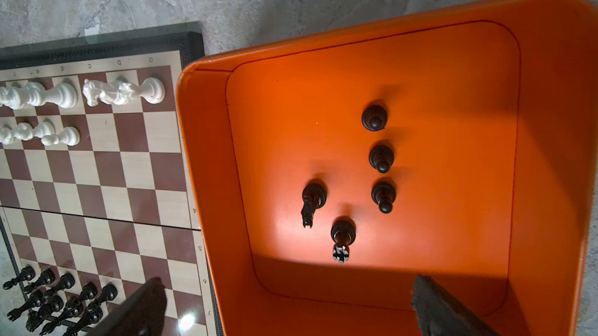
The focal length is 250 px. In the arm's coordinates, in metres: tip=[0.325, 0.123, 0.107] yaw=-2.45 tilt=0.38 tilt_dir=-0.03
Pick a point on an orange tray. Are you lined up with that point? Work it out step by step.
Orange tray: pixel (578, 159)
Where the gripper would land: (321, 197)
Gap right in the picture ≈ 0.107 m
Gap up in the picture ≈ 0.043 m
Picture right, in the arm's axes = (cos(yaw), sin(yaw)) = (cos(-2.45), sin(-2.45)) = (-0.770, -0.638)
Picture up, in the arm's axes = (-sin(yaw), cos(yaw)) = (0.638, -0.770)
Move = gap right · picture right + gap up · picture up = 0.107 · (-0.770, -0.638) + 0.043 · (0.638, -0.770) = (-0.055, -0.101) m
Target = tip + move = (0.325, 0.123) + (-0.055, -0.101) = (0.270, 0.022) m
Length of the move = √((-0.055)² + (-0.101)²) = 0.115 m
Lined up (within 0.02 m)? 0.115 ≥ 0.02, so no
